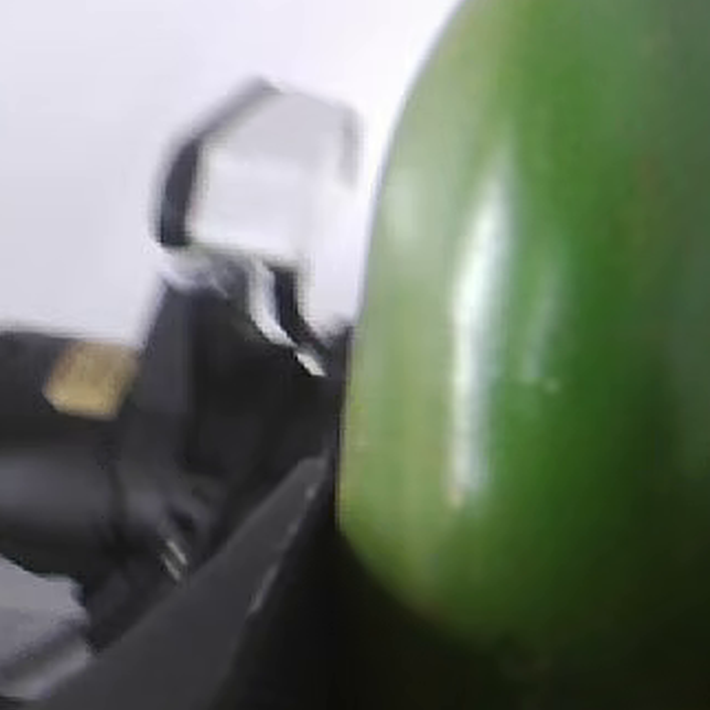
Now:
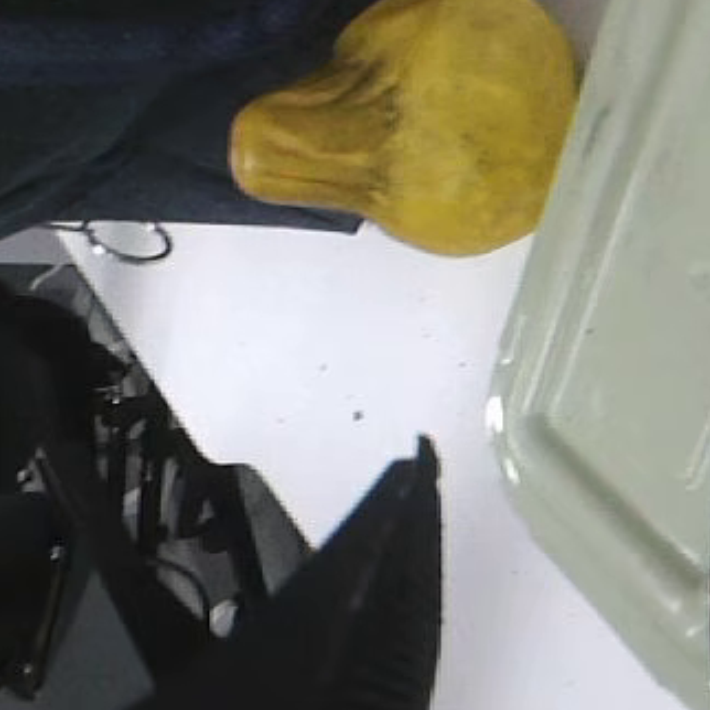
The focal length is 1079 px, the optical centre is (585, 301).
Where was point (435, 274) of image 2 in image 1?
out of view
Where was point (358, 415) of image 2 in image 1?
out of view
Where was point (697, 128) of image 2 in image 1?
out of view
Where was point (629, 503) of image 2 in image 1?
out of view
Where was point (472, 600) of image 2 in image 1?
out of view
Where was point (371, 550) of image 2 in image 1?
on the gripper
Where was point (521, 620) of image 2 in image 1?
out of view
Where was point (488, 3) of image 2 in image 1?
out of view
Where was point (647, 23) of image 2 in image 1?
out of view
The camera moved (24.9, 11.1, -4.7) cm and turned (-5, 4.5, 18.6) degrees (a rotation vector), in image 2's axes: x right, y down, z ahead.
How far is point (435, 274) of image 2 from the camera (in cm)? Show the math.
Same point in image 1: out of view, so can't triangulate
Estimated depth ≈ 36.7 cm
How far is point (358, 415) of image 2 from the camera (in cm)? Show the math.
Same point in image 1: out of view, so can't triangulate
Estimated depth ≈ 40.7 cm
